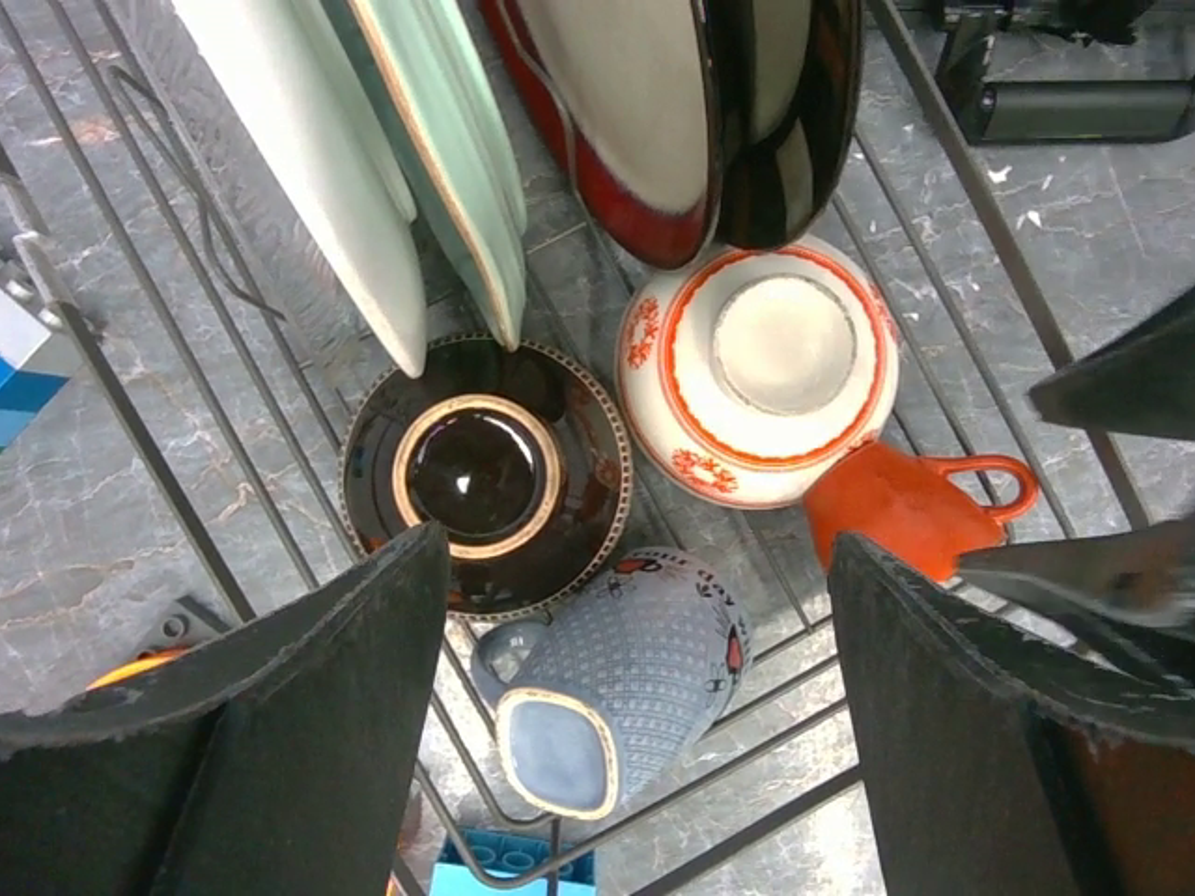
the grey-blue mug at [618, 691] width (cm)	6.2
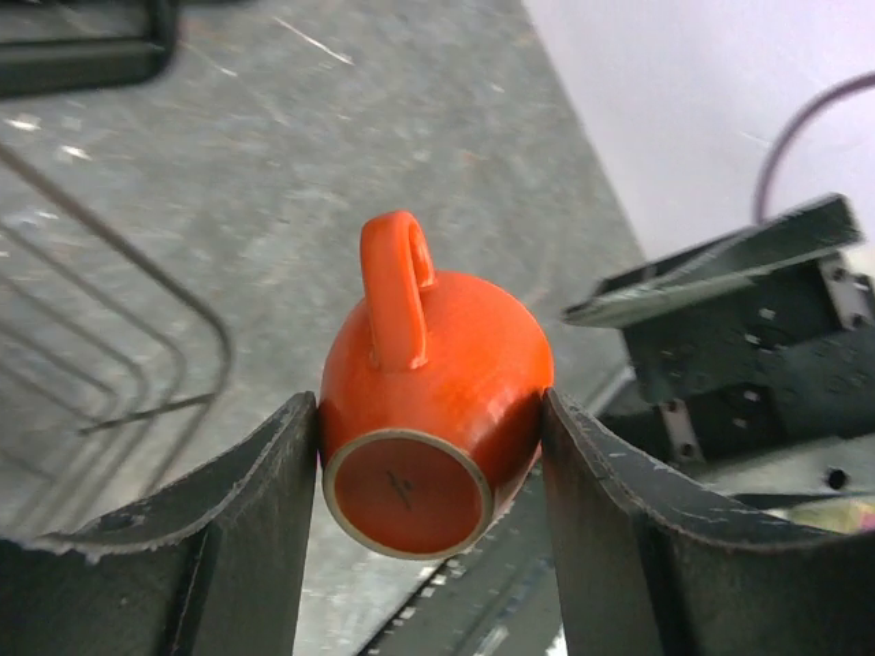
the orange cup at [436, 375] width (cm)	5.2
